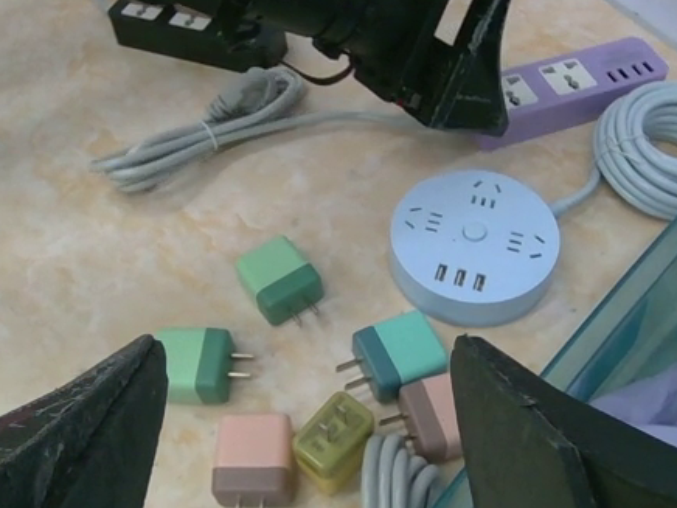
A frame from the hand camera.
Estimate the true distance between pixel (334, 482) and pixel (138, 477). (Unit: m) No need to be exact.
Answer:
0.24 m
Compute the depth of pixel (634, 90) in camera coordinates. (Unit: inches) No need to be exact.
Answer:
19 in
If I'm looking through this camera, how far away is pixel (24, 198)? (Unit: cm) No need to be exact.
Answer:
51 cm
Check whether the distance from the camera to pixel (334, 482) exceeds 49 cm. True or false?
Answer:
False
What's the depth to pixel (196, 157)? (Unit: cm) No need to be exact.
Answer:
51 cm
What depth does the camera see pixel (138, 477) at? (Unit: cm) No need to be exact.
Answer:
12 cm
